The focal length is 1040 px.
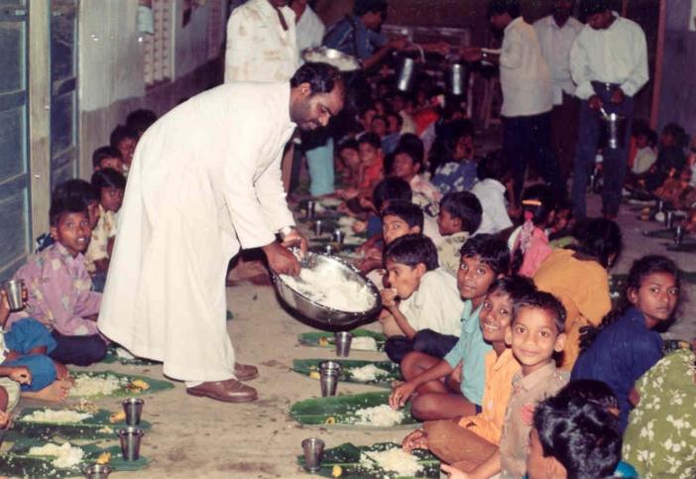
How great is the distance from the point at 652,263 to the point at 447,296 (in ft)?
4.98

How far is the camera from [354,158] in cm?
1098

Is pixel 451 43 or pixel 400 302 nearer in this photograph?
pixel 400 302

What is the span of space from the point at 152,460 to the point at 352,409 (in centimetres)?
114

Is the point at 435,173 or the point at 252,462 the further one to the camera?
the point at 435,173

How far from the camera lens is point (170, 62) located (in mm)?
12727

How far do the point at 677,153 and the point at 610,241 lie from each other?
260 inches

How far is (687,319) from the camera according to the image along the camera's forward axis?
23.8 feet

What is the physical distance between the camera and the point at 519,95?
1019 cm

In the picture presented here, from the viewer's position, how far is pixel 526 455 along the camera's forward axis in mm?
3980

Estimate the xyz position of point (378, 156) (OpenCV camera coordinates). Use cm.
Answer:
(31, -85, 1063)

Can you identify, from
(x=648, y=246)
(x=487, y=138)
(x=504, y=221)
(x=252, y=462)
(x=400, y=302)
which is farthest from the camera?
(x=487, y=138)

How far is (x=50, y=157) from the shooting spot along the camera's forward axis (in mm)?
7277

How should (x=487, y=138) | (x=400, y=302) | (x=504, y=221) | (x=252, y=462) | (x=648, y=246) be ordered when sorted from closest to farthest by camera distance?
(x=252, y=462) < (x=400, y=302) < (x=504, y=221) < (x=648, y=246) < (x=487, y=138)

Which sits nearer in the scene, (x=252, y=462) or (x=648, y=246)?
(x=252, y=462)

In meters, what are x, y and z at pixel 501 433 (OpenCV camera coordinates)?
(0.66, 0.84, 4.48)

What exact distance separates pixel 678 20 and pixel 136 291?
31.9 feet

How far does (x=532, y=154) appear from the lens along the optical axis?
404 inches

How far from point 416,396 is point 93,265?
2.75 meters

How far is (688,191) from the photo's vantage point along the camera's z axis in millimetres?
11031

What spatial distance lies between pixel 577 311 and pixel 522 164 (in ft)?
15.8

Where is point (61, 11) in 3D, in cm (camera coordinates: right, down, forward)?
(-206, -164, 748)

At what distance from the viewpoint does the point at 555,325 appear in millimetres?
4297
